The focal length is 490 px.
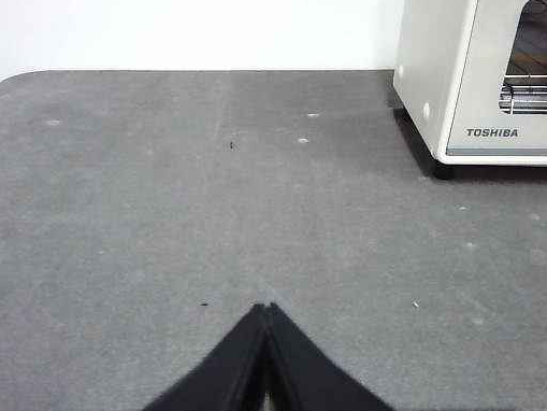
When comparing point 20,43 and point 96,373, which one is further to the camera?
point 20,43

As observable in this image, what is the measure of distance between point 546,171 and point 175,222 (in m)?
0.34

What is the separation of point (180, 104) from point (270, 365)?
1.804 ft

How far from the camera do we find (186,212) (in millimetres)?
400

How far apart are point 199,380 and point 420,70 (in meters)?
0.44

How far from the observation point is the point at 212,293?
1.032 ft

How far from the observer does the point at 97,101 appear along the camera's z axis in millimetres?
629

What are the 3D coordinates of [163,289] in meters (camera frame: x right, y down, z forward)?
(-0.072, 0.055, 0.318)

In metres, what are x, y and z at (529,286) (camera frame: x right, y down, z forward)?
(0.166, 0.053, 0.320)

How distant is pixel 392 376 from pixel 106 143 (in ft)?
1.26

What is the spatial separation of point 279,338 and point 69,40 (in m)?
0.74

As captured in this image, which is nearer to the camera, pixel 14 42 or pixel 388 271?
pixel 388 271

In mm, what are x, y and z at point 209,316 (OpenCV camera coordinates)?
(-39, 68, 296)

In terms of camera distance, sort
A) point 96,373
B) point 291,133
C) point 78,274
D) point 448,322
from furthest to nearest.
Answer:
1. point 291,133
2. point 78,274
3. point 448,322
4. point 96,373

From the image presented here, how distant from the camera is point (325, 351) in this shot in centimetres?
27.3

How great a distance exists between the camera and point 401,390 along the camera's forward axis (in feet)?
0.82

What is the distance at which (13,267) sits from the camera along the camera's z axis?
33.7 cm

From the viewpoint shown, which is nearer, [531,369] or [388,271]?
[531,369]

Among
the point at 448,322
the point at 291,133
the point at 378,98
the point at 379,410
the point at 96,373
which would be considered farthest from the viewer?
the point at 378,98

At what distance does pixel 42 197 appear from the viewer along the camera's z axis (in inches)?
16.55

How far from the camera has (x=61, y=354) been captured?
271 millimetres

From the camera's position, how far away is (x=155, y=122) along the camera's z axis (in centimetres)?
57.0

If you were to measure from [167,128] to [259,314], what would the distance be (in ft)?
1.52
